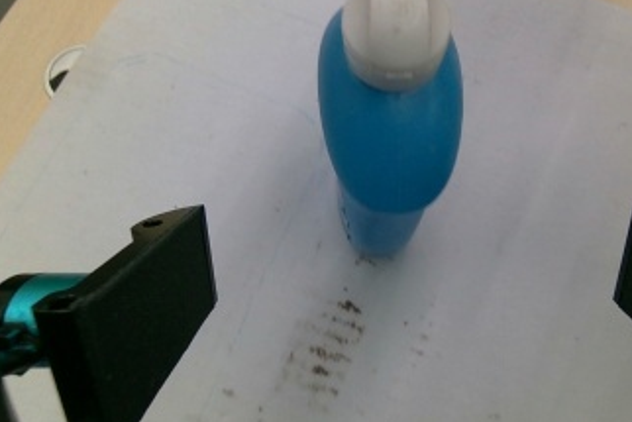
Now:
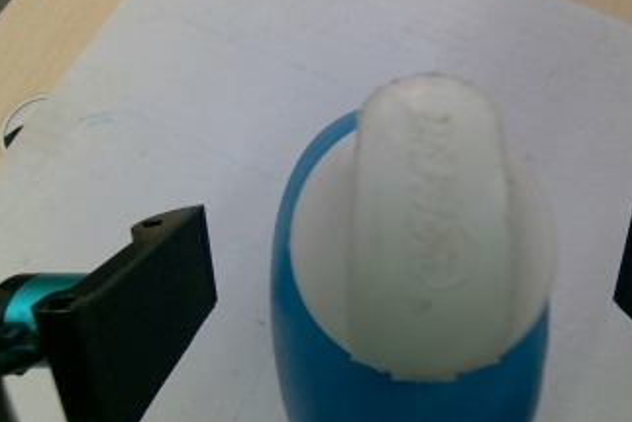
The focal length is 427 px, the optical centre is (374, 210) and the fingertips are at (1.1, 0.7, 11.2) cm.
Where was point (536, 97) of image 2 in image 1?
[481, 36]
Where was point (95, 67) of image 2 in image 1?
[126, 19]
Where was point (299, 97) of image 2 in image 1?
[296, 39]
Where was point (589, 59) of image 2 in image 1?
[521, 7]
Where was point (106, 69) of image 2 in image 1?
[135, 20]
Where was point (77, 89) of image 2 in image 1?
[112, 37]
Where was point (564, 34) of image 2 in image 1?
out of view
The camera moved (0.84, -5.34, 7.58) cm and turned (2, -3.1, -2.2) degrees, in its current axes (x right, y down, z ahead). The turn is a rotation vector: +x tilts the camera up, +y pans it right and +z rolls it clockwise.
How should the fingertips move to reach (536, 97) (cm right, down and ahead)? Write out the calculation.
In image 1: (481, 36)
Lens distortion: small
Without the rotation = (481, 36) rotated by (-2, 3.1, 2.2) degrees = (511, 55)
Parallax in y = 55 - 97 = -42 px
Pixels from centre = 55 - 210 = -155 px
Depth = (focal length * move down - pixels from centre * move ahead) / parallax = (427 * (-5.34) - (-155) * 7.58) / (-42) = (-2280.18 - (-1174.9)) / (-42) = -1105.28 / (-42) = 26.3 cm
Right of the camera = (x - centre x) * depth / focal length = (536 - 374) * 26.3 / 427 = 10.0 cm
Down from the camera = (y - centre y) * depth / focal length = (97 - 210) * 26.3 / 427 = -7.0 cm
From the fingertips = (right, down, depth) - fingertips = (10.0, -7.0, 26.3) - (1.1, 0.7, 11.2) = (8.9, -7.7, 15.1) cm
Would closing now pinch that exact spot? no
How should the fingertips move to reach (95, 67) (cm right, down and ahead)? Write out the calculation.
In image 1: (126, 19)
Lens distortion: small
Without the rotation = (126, 19) rotated by (-2, 3.1, 2.2) degrees = (166, 33)
Parallax in x = 166 - 95 = 71 px
Pixels from centre = 166 - 374 = -208 px
Depth = (focal length * move right - pixels from centre * move ahead) / parallax = (427 * 0.84 - (-208) * 7.58) / 71 = (358.68 - (-1576.64)) / 71 = 1935.32 / 71 = 27.3 cm
Right of the camera ~ -18.1 cm
Down from the camera ~ -9.3 cm
From the fingertips = (right, down, depth) - fingertips = (-18.1, -9.3, 27.3) - (1.1, 0.7, 11.2) = (-19.2, -10.0, 16.1) cm
Would closing now pinch that exact spot? no
